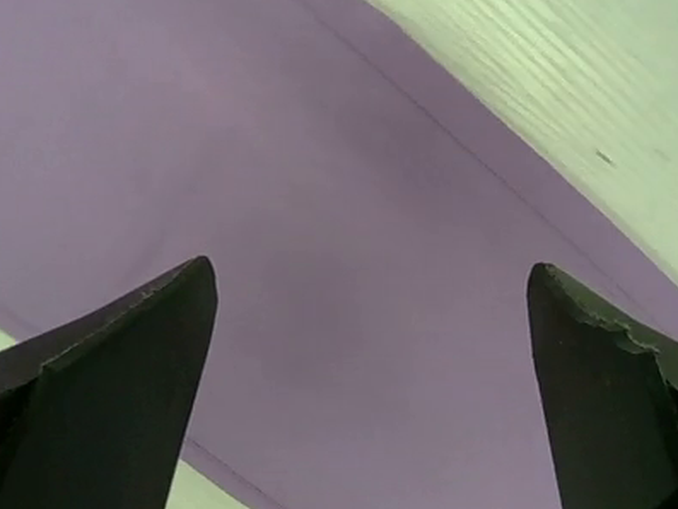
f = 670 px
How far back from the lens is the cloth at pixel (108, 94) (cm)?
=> Estimated at 26.0 cm.
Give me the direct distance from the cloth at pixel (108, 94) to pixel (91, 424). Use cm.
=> 19.3 cm
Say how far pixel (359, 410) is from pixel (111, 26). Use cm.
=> About 18.1 cm, straight-line.
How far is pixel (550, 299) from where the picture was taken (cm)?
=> Looks like 12.8 cm.
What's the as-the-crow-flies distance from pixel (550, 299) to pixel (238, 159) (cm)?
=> I'd say 16.1 cm.
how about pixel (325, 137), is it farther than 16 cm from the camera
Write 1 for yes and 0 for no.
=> 1
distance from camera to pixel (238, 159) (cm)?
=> About 26.1 cm.
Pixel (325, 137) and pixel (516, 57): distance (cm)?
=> Just about 7.7 cm.
